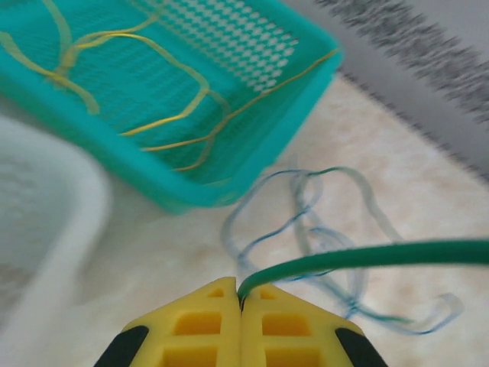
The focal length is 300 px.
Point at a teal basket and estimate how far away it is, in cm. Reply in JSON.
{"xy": [191, 195], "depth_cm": 16.5}
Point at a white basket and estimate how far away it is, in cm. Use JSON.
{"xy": [53, 222], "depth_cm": 17.6}
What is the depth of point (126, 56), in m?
0.35
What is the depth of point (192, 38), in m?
0.37
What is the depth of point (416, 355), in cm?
27.2
